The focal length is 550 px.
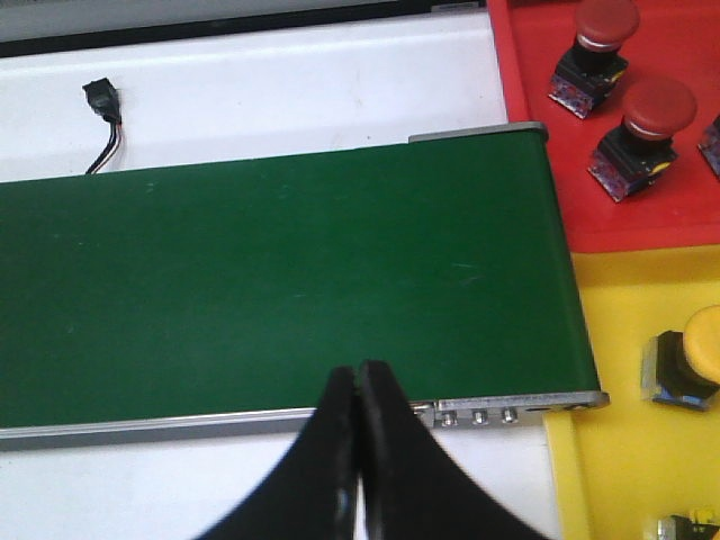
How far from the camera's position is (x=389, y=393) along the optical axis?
9.8cm

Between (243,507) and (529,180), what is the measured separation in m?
0.274

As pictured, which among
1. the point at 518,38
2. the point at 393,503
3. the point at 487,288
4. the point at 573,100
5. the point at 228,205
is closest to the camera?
the point at 393,503

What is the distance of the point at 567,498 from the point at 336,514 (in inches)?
10.01

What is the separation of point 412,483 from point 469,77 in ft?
1.325

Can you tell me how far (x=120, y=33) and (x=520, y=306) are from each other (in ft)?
1.369

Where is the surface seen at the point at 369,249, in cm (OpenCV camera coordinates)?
(0.7, -0.4, 30.2)

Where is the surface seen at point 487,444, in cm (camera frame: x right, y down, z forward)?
(7.5, 10.7, 31.8)

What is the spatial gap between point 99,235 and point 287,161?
116 mm

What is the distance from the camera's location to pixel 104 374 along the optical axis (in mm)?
288

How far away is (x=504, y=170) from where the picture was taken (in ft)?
1.023

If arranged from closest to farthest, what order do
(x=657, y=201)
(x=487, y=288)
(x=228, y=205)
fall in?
(x=487, y=288) → (x=228, y=205) → (x=657, y=201)

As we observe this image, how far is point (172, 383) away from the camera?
282mm

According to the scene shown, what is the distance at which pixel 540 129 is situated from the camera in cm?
31.9

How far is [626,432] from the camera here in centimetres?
31.1

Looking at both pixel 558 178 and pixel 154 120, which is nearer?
pixel 558 178

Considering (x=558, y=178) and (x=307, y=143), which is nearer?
(x=558, y=178)

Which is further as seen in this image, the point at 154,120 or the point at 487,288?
the point at 154,120

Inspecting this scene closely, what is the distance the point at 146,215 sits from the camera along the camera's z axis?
12.78 inches

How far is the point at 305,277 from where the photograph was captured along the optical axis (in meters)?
0.299

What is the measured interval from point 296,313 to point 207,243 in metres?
0.068

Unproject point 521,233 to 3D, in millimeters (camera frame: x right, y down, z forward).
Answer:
(88, -13, 296)

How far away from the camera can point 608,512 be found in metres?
0.296
